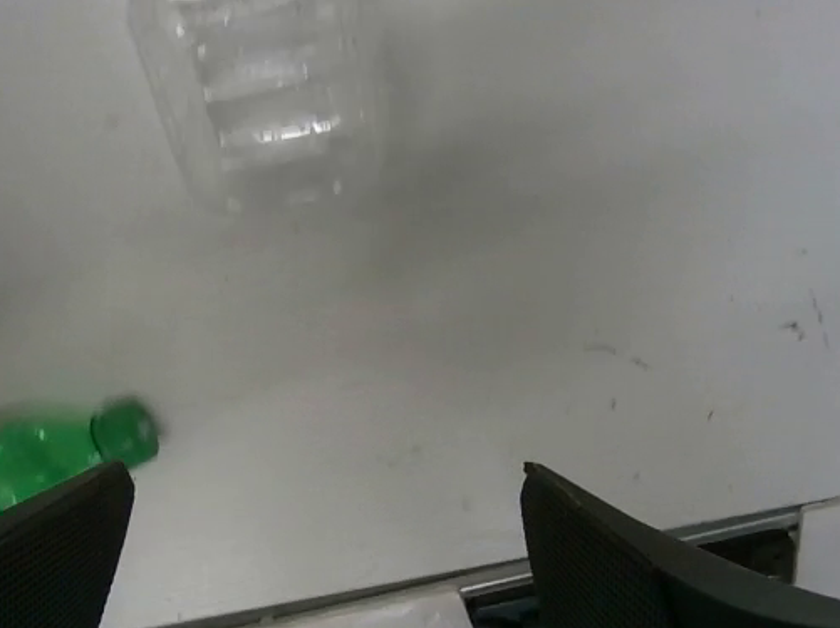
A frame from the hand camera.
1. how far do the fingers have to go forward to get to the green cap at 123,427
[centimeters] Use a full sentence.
The remaining forward travel before the fingers are even with the green cap at 123,427 is 10.1 centimeters.
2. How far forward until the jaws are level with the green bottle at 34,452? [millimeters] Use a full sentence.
The axial distance from the jaws to the green bottle at 34,452 is 90 millimeters.
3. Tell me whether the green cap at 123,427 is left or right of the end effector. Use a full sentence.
To reach the green cap at 123,427, the hand has to go left.
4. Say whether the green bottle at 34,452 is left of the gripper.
yes
